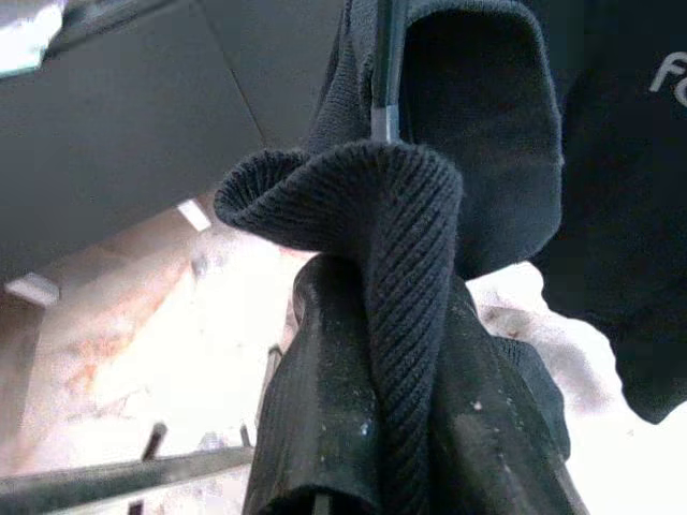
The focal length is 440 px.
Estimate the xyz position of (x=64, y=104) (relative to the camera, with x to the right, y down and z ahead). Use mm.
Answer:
(-382, -207, 580)

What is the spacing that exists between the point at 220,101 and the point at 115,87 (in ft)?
0.49

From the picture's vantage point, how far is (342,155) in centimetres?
6.0

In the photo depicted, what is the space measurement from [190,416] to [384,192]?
2.985 feet

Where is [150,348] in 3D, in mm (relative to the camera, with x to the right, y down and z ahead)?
(-429, 196, 939)

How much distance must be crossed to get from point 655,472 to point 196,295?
0.91 m

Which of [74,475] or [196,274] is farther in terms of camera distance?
[196,274]

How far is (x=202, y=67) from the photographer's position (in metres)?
0.62

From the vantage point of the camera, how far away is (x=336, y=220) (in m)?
0.07

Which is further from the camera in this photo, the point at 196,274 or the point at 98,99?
the point at 196,274

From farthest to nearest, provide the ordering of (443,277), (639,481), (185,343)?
(185,343) > (639,481) > (443,277)

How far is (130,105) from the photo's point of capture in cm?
62.1

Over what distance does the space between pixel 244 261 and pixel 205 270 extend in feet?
0.31

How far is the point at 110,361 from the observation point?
3.085 feet

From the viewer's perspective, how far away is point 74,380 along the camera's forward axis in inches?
36.75

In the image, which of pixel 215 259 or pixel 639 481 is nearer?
pixel 639 481

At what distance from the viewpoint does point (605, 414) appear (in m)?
0.73

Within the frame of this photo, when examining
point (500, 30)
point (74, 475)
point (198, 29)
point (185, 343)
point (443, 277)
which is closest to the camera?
point (443, 277)

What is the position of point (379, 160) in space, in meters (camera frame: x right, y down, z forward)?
(0.004, -0.013, 0.059)

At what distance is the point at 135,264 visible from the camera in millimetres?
1052

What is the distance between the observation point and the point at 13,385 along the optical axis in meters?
0.95

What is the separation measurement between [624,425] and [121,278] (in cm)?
108.0

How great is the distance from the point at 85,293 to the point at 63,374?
196mm
